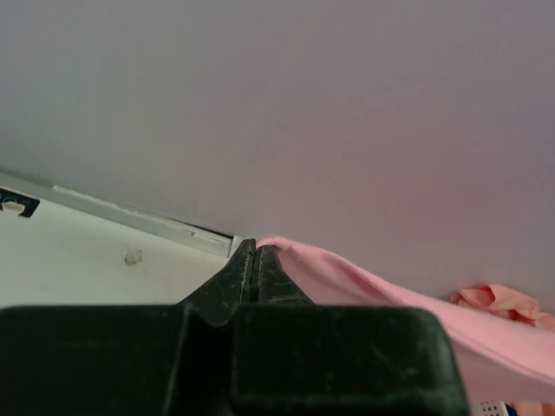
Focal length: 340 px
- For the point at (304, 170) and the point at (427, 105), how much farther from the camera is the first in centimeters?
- Just about 9.9 cm.
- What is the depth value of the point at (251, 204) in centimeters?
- 56.4 cm, roughly.
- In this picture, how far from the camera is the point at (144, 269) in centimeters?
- Roughly 51.9 cm from the viewpoint.
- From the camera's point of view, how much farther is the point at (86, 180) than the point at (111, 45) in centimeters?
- About 18.0 cm.
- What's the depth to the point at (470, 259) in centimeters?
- Roughly 63.1 cm from the viewpoint.
